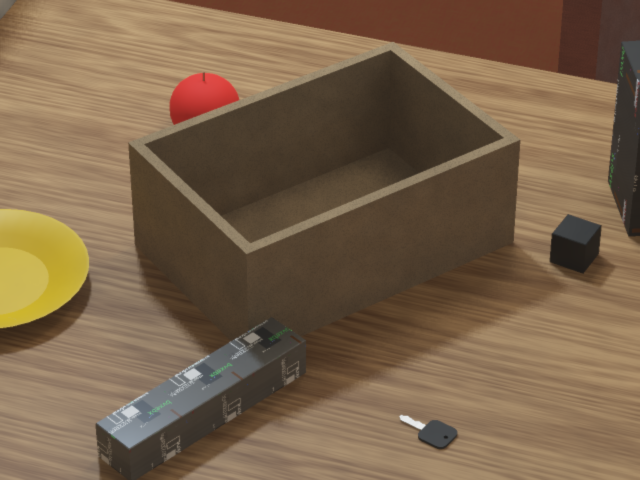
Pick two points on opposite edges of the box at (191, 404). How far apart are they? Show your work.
Physical size ≈ 20.8 cm
Edges: (102, 459), (302, 338)
Apparent size = sqrt((302 - 102)^2 + (459 - 338)^2) = 234 px
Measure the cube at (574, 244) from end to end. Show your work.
Physical size ≈ 4.8 cm
Edges: (567, 267), (583, 219)
Apparent size = sqrt((583 - 567)^2 + (267 - 219)^2) = 51 px
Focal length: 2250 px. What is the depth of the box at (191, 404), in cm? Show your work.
Depth = focal length * physical size / apparent size = 2250 * 20.8 / 234 = 200.0 cm
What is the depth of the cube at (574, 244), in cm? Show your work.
Depth = focal length * physical size / apparent size = 2250 * 4.8 / 51 = 211.8 cm
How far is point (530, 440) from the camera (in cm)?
192.5
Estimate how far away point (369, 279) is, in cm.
204.7
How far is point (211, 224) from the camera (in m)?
1.974
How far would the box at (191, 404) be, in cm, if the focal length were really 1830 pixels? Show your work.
Depth = focal length * physical size / apparent size = 1830 * 20.8 / 234 = 162.7 cm
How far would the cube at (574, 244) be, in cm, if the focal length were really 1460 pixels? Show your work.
Depth = focal length * physical size / apparent size = 1460 * 4.8 / 51 = 137.4 cm
